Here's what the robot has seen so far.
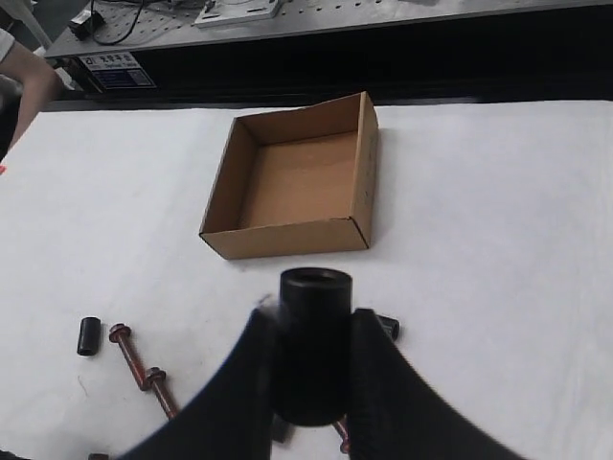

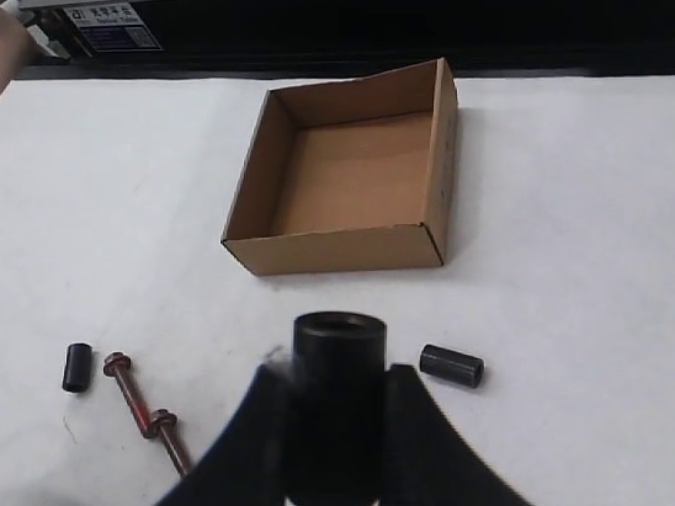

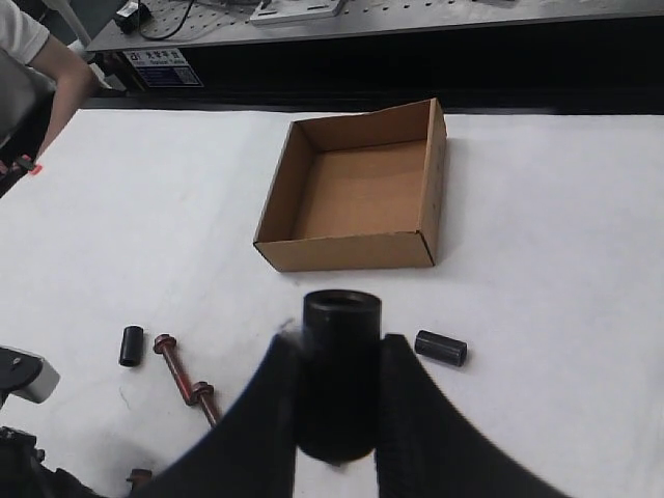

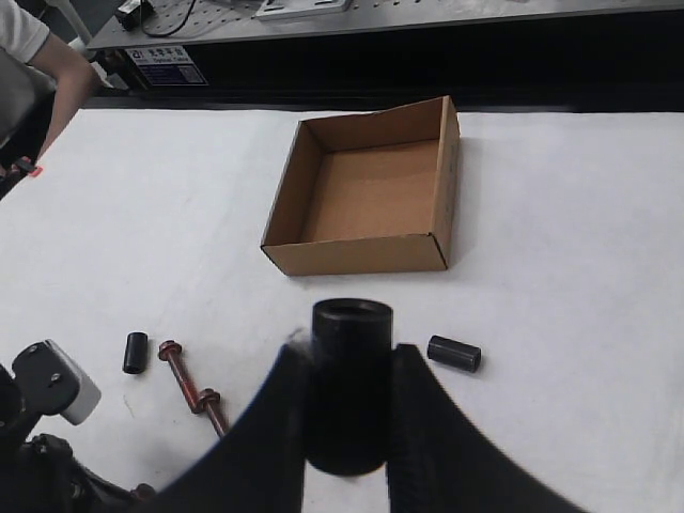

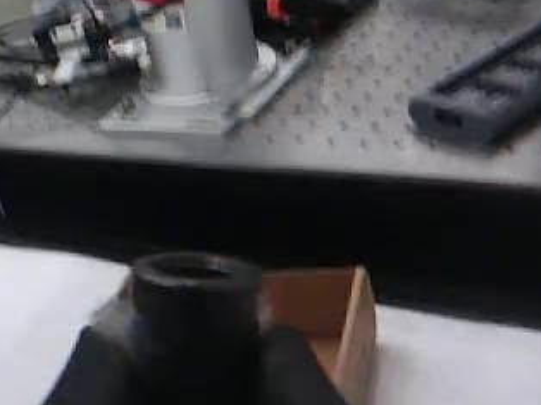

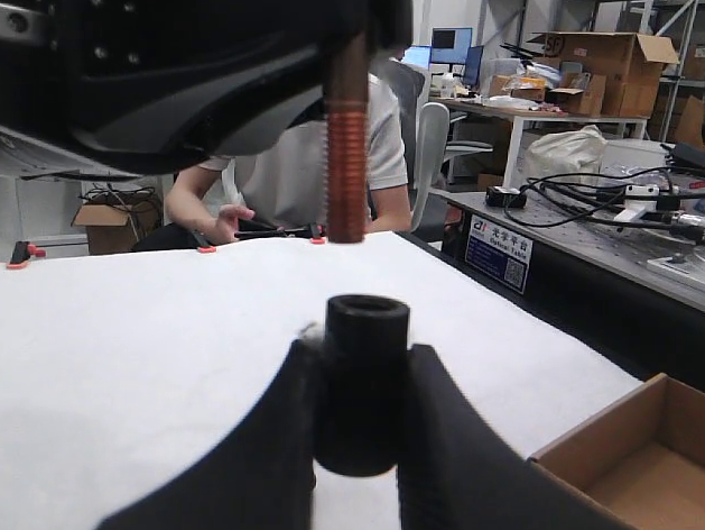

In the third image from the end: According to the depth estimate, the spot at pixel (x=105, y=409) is 454 millimetres from the camera.
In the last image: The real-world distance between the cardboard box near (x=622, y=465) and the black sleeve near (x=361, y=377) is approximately 306 millimetres.
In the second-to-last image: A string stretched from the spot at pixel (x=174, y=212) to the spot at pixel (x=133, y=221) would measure 47 millimetres.
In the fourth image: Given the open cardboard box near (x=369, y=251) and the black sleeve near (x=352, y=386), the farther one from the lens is the open cardboard box.
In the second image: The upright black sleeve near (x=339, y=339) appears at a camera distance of 105 millimetres.
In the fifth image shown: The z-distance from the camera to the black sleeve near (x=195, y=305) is 108 millimetres.
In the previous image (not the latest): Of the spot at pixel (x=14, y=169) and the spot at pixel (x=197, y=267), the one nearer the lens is the spot at pixel (x=197, y=267).
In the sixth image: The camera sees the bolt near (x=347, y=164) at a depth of 107 millimetres.
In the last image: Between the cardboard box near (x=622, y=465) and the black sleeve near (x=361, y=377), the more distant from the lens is the cardboard box.
